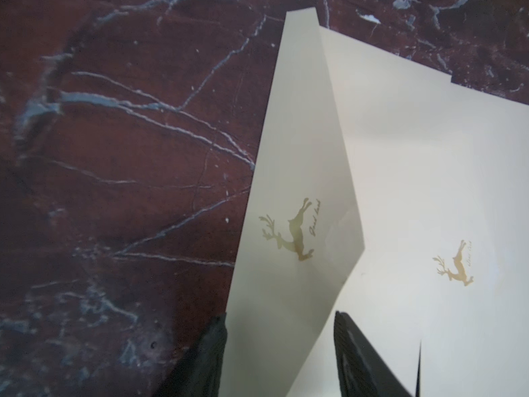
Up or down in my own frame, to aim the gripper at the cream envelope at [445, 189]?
Move up.
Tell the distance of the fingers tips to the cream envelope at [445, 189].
Estimated at 12.6 centimeters.
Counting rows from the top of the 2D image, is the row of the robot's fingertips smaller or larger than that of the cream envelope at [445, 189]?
The row number is larger for the robot's fingertips.
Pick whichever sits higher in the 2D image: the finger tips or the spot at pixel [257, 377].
The finger tips are higher in the 2D image.
